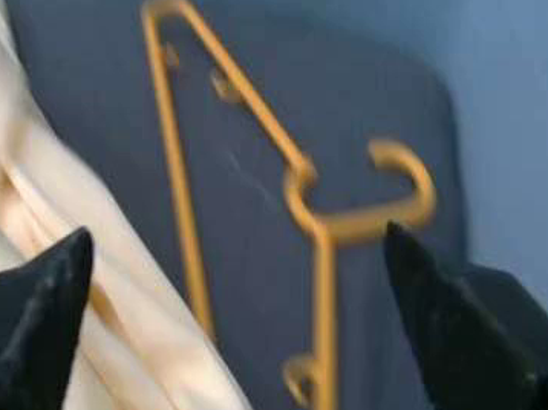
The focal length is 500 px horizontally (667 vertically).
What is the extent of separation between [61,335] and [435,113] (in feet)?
1.509

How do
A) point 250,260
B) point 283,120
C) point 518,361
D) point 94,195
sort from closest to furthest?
1. point 518,361
2. point 94,195
3. point 250,260
4. point 283,120

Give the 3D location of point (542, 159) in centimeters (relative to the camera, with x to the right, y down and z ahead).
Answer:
(16.3, -2.0, 33.7)

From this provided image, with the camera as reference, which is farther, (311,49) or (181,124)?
(311,49)

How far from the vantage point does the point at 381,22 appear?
23.06 inches

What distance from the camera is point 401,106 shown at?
504 millimetres

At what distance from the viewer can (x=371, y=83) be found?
0.516m

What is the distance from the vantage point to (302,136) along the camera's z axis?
44.6 centimetres

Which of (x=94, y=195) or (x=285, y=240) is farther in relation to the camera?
(x=285, y=240)

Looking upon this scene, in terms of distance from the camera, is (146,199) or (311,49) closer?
(146,199)

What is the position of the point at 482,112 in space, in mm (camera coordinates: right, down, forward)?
(171, -57, 452)

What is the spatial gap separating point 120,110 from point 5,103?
0.136 meters

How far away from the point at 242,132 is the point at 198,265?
0.126 m

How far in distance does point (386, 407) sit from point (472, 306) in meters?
0.223

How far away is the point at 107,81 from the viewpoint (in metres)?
0.454

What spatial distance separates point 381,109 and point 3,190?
0.337 meters

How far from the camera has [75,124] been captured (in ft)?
1.346

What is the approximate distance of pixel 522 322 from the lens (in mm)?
103

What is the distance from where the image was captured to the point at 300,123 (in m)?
0.456

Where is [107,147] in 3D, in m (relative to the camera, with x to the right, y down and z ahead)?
(-0.137, -0.036, 0.398)

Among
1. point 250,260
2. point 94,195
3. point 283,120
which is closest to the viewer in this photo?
point 94,195

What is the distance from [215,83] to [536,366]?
0.402 metres

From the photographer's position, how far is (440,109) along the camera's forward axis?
517mm
